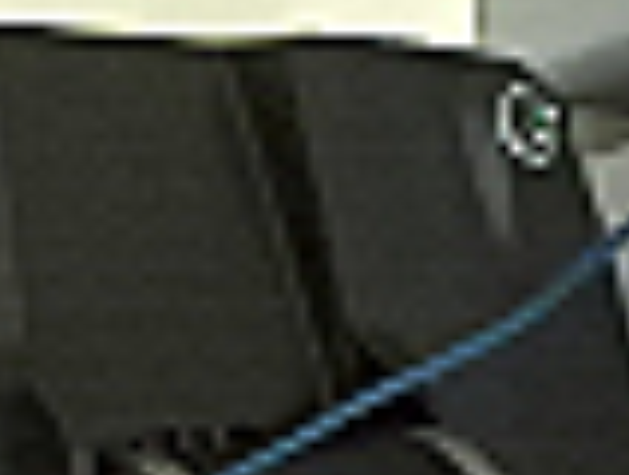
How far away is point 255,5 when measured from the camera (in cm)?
101.5

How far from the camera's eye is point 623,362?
2.449ft

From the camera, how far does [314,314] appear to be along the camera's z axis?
2.042 feet

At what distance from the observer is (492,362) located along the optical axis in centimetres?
66.3

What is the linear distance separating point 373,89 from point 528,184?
4.96 inches

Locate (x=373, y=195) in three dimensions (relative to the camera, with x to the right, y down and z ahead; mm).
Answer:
(31, -24, 652)

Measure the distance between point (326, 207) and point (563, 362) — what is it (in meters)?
0.188

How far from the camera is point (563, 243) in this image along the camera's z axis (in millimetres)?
743

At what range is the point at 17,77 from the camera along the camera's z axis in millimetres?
574

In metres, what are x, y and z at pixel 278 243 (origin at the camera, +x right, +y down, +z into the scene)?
(-0.022, 0.003, 0.637)

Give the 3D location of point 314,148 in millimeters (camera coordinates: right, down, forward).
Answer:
(-2, -51, 635)

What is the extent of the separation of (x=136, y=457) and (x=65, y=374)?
0.096 metres

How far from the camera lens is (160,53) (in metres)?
0.648

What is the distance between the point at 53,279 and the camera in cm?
53.8

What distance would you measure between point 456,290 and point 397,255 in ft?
0.151

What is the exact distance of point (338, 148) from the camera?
0.646 m
